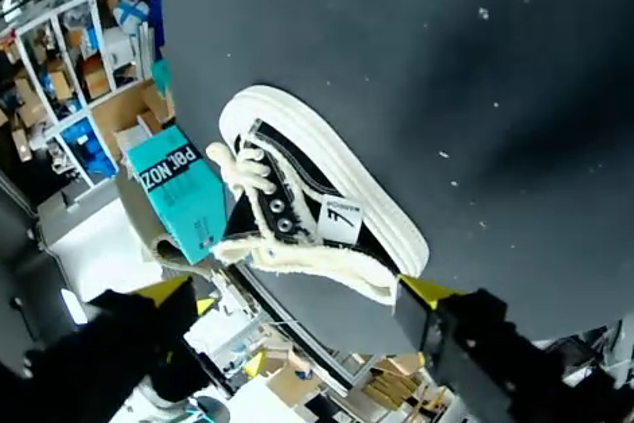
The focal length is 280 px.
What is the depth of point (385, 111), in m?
0.20
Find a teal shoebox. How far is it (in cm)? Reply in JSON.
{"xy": [185, 191], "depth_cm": 55.9}
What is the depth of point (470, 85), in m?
0.14
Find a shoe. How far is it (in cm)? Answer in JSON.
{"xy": [290, 171], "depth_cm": 23.8}
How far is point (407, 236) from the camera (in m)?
0.23
